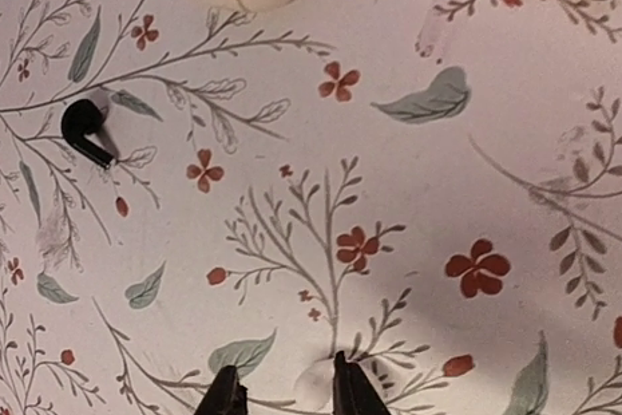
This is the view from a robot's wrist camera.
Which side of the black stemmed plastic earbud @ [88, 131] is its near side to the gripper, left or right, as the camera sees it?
right
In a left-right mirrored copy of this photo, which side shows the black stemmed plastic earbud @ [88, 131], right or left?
right
